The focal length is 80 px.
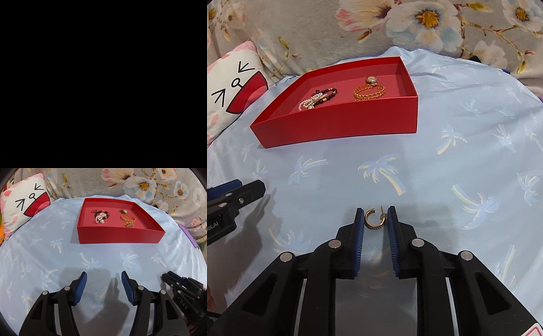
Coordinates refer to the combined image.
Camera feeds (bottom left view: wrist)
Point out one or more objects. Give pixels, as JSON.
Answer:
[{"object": "grey floral blanket", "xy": [129, 182]}, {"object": "cat-face cushion", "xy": [24, 206]}]

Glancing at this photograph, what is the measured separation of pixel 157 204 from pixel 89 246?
0.590 meters

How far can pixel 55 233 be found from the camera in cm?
19.8

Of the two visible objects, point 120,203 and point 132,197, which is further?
point 132,197

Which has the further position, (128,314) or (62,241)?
(62,241)

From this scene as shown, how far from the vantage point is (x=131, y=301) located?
67 millimetres

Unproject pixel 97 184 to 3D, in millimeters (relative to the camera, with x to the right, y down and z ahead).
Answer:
(-35, -398, 340)

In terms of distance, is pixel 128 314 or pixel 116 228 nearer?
pixel 128 314

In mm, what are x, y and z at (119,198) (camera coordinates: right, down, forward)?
(97, -324, 394)

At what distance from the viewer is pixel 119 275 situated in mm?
142

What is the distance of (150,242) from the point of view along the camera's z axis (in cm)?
20.9

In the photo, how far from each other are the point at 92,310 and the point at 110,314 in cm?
2.9

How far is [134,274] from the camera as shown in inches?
5.69

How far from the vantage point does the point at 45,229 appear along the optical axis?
21.0 cm

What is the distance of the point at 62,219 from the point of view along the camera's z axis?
0.246 meters

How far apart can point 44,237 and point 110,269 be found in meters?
0.208

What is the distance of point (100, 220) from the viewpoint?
24.0 cm

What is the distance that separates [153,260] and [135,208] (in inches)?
10.79
